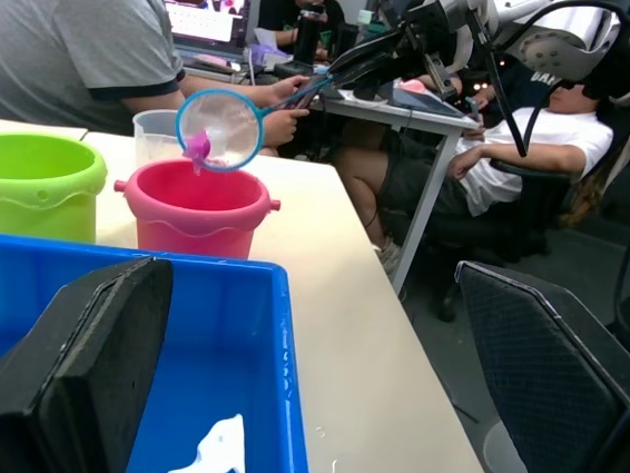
How far is the spot at (586,137) away from the spot at (519,9)? Give it in centimeters. Approx. 124.9 cm.
Please compute the straight-line distance between the spot at (151,40) and the spot at (80,62). Give it in centimeters. Approx. 13.8 cm.
i need the depth for the spot at (164,271)
Give it in centimeters. Approx. 9.3 cm.
Is the spot at (499,314) nearer the camera than the spot at (80,62) is? Yes or no? Yes.
How far back is the spot at (151,40) relative to the spot at (27,201), as seen by the camera? Give it in centimeters. Approx. 50.1 cm.
The spot at (519,9) and the spot at (586,137): which is further from the camera? The spot at (586,137).
